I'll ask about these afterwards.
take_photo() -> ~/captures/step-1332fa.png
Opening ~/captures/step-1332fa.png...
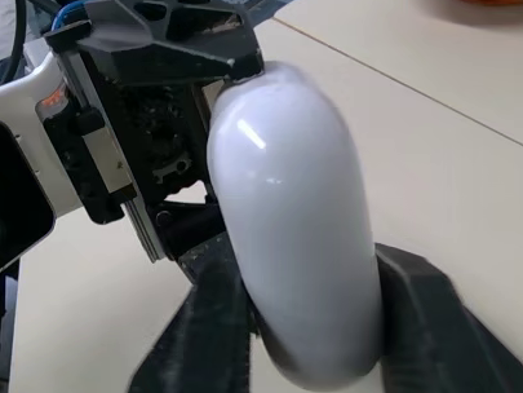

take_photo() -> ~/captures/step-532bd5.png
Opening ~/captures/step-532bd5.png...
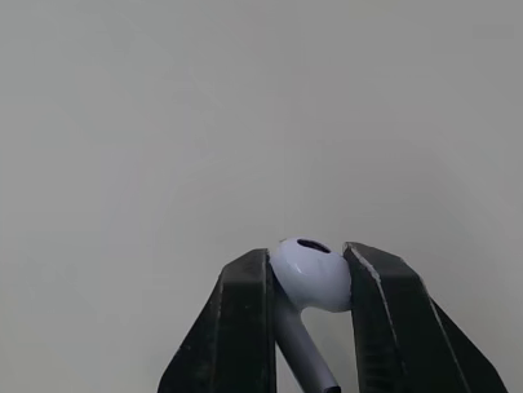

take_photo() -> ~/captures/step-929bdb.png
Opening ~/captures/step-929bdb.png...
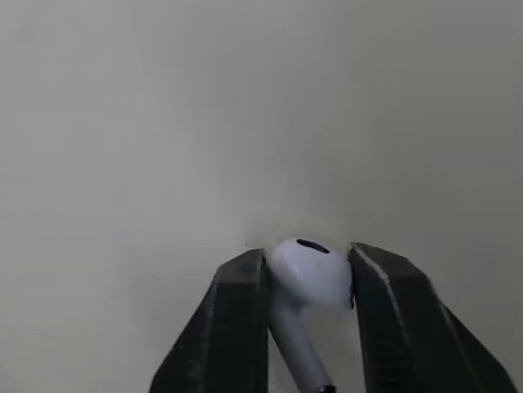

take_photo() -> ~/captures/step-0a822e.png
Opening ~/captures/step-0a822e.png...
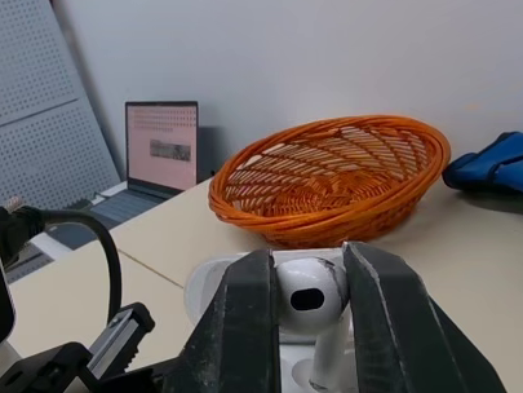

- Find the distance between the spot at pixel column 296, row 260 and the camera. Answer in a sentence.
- The range from the camera to the spot at pixel column 296, row 260 is 10 cm.
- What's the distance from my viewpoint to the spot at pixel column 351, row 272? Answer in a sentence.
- The spot at pixel column 351, row 272 appears at a camera distance of 9 cm.
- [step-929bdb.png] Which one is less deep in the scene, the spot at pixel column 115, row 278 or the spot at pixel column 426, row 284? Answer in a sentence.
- The spot at pixel column 115, row 278 and the spot at pixel column 426, row 284 differ in depth, and the closer of them is the spot at pixel column 426, row 284.
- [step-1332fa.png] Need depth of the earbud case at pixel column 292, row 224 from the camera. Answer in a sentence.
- The depth at the earbud case at pixel column 292, row 224 is 7 cm.
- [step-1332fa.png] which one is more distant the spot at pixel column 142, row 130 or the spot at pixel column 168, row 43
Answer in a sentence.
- In terms of distance to the camera, between the spot at pixel column 142, row 130 and the spot at pixel column 168, row 43 the larger belongs to the spot at pixel column 142, row 130.
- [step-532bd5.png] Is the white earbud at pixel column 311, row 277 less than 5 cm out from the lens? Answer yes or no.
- No.
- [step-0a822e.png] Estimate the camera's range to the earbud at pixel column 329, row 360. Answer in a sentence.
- The camera sees the earbud at pixel column 329, row 360 at a depth of 10 cm.
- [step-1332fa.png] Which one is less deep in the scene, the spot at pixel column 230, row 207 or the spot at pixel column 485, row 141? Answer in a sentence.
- Of the spot at pixel column 230, row 207 and the spot at pixel column 485, row 141, the camera is closer to the spot at pixel column 230, row 207.
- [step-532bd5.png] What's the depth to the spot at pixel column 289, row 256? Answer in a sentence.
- Relative to the camera, the spot at pixel column 289, row 256 sits at a depth of 9 cm.
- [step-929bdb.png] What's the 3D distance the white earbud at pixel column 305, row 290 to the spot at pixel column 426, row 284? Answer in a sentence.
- distance from the white earbud at pixel column 305, row 290 to the spot at pixel column 426, row 284 is roughly 2 cm
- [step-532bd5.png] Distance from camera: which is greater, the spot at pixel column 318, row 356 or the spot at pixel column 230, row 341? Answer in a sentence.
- From the camera's viewpoint, the farther of the spot at pixel column 318, row 356 and the spot at pixel column 230, row 341 is the spot at pixel column 318, row 356.
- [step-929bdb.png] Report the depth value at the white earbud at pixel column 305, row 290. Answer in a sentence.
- Looking through the camera, the white earbud at pixel column 305, row 290 is about 9 cm away.
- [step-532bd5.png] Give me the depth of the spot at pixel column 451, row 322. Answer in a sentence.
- From the lens, the spot at pixel column 451, row 322 is about 7 cm away.
